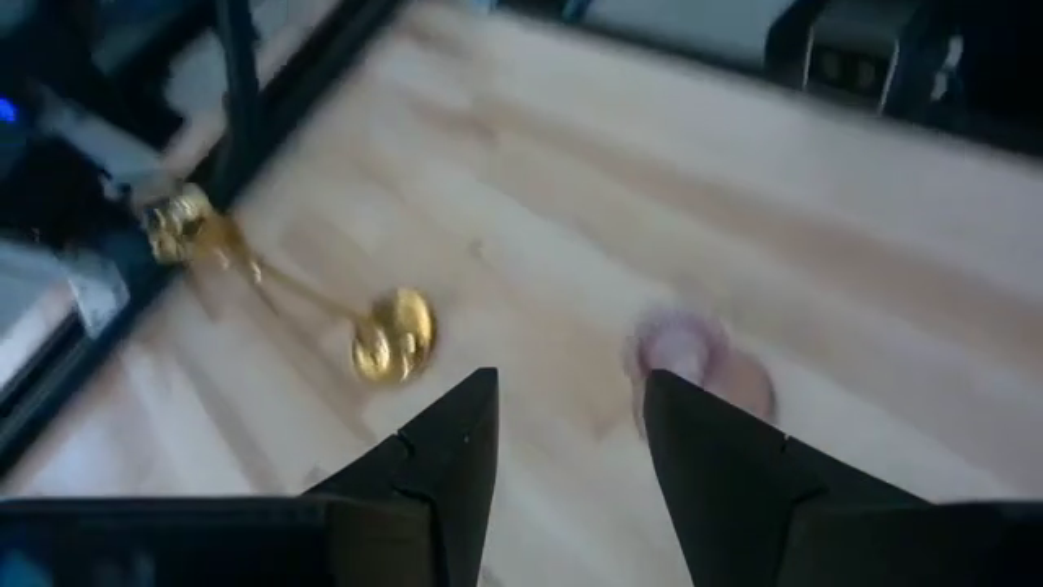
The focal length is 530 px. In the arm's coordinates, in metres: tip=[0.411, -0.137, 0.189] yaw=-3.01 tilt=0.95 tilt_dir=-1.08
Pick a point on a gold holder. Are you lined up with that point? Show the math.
Gold holder: pixel (193, 233)
Going straight down, the gripper lands at: (712, 505)
Offset right in the image ≈ -0.180 m
Offset up in the image ≈ 0.103 m
Image right, in the arm's axes = (cos(yaw), sin(yaw)) = (cos(-3.01), sin(-3.01)) = (-0.991, -0.131)
Image up, in the arm's axes = (-sin(yaw), cos(yaw)) = (0.131, -0.991)
Move = offset right × image right + offset up × image up = -0.180 × (-0.991, -0.131) + 0.103 × (0.131, -0.991) = (0.192, -0.078) m
Goal = tip + move = (0.411, -0.137) + (0.192, -0.078) = (0.603, -0.215) m
Distance to move = √(0.192² + (-0.078)²) = 0.207 m
Lined up (within 0.02 m)? 0.207 ≥ 0.02, so no
